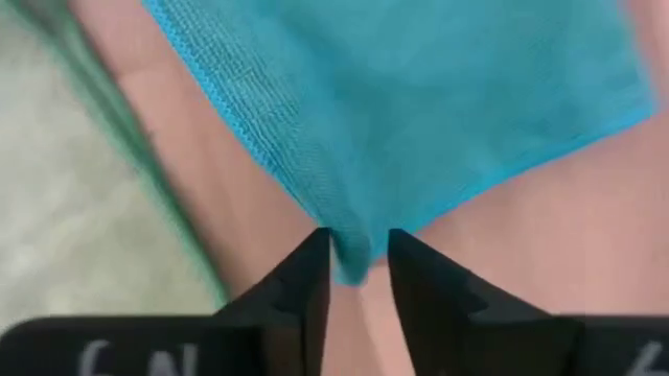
approach-axis distance from the gripper tips to the teal cloth at x=395, y=100 ... 45 millimetres.
the teal cloth at x=395, y=100 horizontal side vs hand ... Right.
